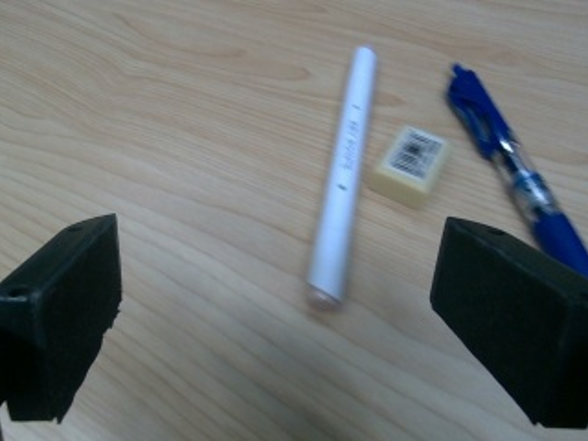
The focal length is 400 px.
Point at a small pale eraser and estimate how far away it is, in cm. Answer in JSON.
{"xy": [408, 164], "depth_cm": 15.9}
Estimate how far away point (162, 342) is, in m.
0.139
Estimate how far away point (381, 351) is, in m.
0.133
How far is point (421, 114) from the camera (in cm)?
19.3
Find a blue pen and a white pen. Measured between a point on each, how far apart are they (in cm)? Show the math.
Blue pen: pixel (519, 182), depth ≈ 15.8 cm
White pen: pixel (342, 215), depth ≈ 15.0 cm
Offset across the image ≈ 7.4 cm
Depth offset = 15.8 - 15.0 = 0.8 cm
Straight-line distance = √(offset across the image² + depth offset²) = √(7.4² + 0.8²) = 7.4 cm
